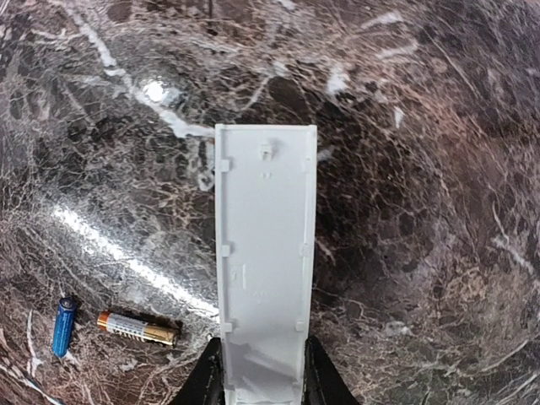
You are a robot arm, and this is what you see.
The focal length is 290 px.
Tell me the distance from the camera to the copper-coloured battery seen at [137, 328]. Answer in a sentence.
I'd say 12.3cm.

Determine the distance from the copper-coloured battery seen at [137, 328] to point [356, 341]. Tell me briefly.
Approximately 10.8cm.

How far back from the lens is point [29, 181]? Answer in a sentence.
I'd say 12.7cm.

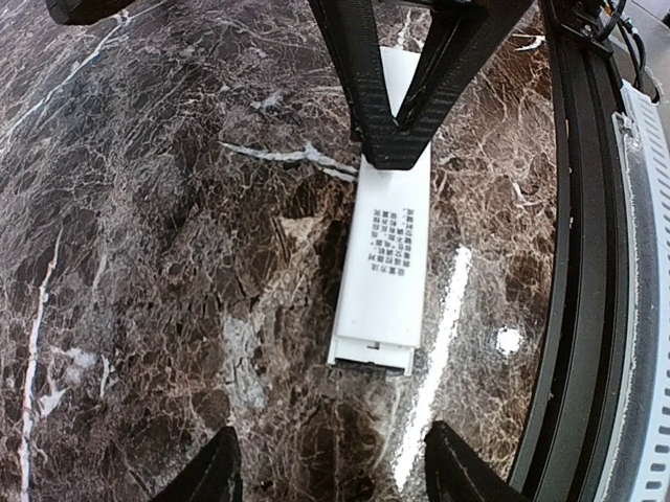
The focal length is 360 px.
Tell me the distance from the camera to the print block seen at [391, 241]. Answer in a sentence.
I'd say 12.7cm.

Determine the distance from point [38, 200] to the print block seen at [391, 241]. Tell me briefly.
Approximately 19.1cm.

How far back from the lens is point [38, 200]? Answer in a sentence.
I'd say 15.7cm.

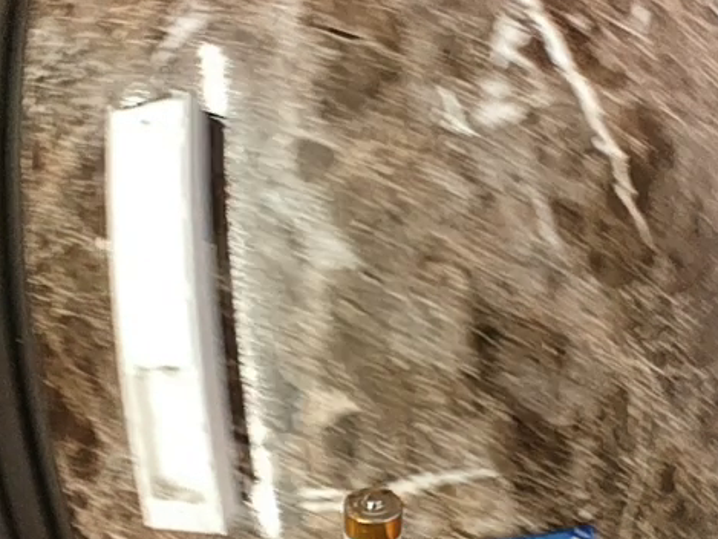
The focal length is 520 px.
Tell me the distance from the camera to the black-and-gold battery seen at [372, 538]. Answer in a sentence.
I'd say 7.8cm.

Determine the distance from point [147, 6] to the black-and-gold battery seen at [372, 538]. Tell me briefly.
Approximately 21.0cm.

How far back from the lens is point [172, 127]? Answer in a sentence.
I'd say 16.3cm.

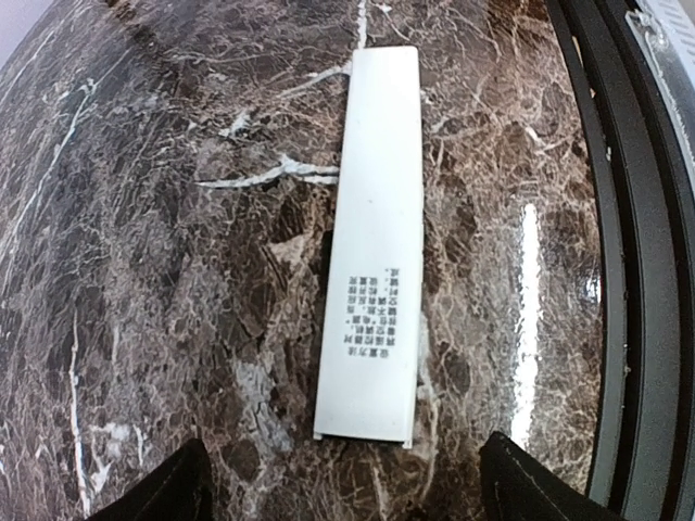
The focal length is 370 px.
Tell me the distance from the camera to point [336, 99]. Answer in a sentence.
I'd say 17.0cm.

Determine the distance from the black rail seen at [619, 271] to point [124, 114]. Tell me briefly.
Approximately 28.7cm.

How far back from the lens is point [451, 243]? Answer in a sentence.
I'd say 13.6cm.

